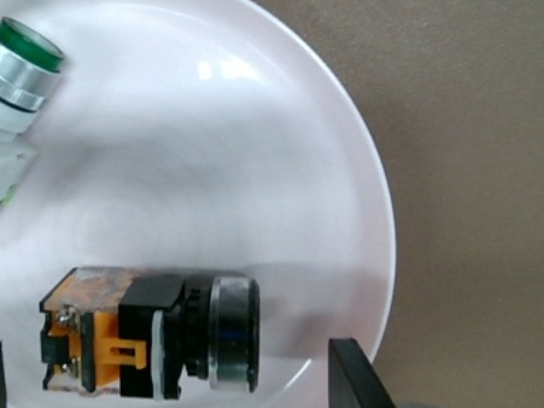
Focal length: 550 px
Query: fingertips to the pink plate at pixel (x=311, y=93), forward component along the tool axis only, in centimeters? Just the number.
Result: 1.7
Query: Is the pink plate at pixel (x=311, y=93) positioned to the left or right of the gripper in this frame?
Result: right
